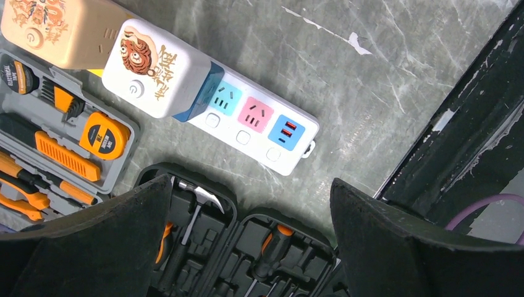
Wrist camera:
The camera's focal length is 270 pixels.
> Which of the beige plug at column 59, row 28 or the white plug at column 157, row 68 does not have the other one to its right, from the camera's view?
The white plug.
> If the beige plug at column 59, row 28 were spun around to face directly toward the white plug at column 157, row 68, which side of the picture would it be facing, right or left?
Right.
